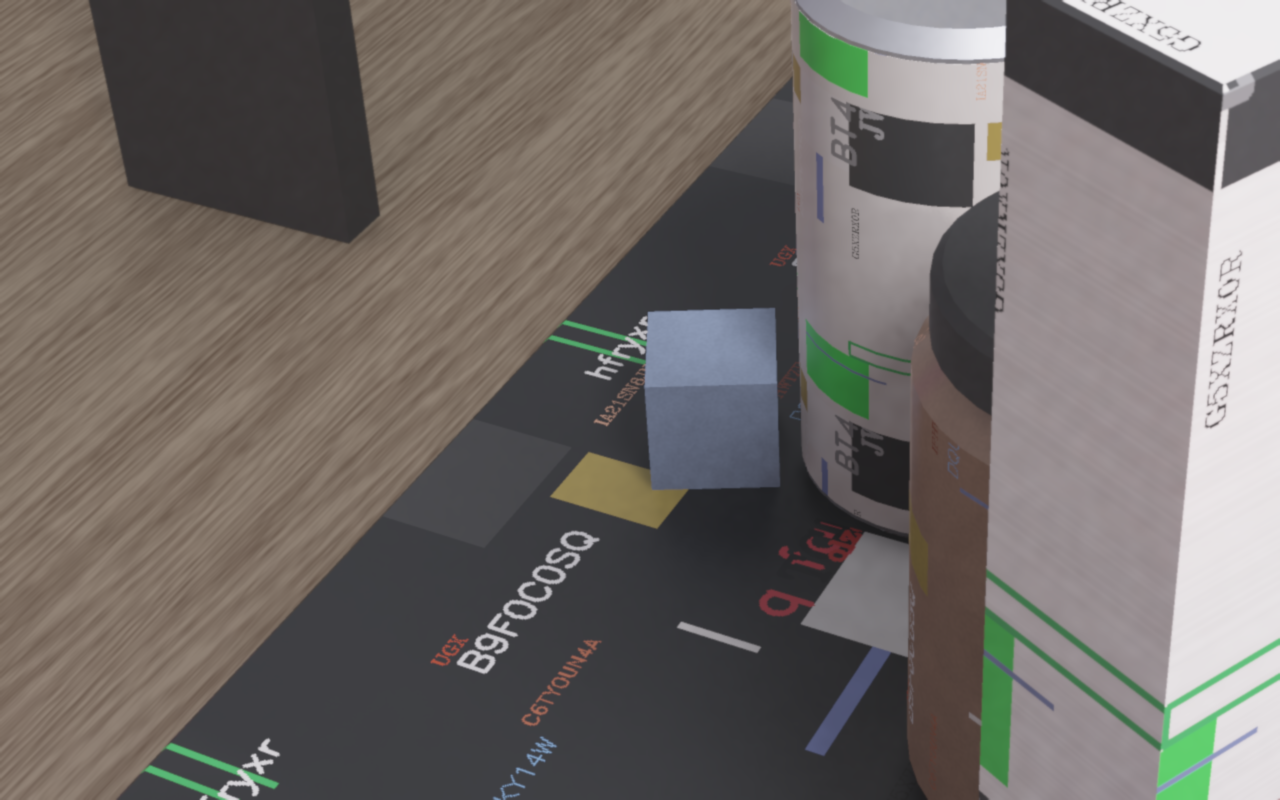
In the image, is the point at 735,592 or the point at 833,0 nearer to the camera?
the point at 833,0

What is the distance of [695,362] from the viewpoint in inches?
20.91

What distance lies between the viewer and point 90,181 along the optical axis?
230.0cm

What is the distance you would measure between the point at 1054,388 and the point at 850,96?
0.155 metres

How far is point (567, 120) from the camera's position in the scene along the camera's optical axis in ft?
7.675

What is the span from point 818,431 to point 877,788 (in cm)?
8.7

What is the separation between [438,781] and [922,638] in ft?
0.334

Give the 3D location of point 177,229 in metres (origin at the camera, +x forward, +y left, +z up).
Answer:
(2.224, 0.416, 0.153)

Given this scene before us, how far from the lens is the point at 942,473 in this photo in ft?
1.328

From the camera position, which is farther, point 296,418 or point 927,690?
point 296,418

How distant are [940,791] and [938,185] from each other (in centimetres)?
11.2

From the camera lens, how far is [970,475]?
397 millimetres

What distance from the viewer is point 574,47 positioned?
96.58 inches

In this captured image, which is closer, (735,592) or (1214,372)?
(1214,372)

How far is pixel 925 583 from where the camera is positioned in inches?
16.77

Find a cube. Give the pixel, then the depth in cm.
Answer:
(712, 399), 52.6 cm

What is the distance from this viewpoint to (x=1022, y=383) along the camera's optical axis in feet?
1.060

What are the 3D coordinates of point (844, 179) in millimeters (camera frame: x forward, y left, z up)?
(474, -39, 42)
